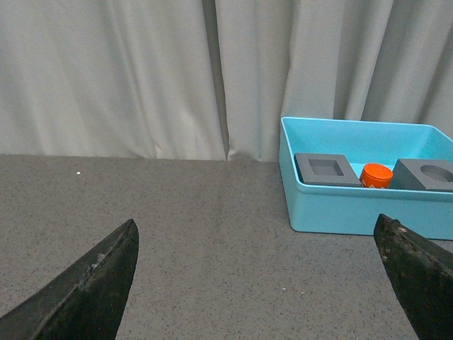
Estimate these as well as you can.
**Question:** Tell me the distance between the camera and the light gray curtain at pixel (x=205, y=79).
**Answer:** 54.1 centimeters

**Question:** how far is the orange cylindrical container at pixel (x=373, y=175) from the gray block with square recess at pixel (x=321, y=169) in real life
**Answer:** 8.8 centimeters

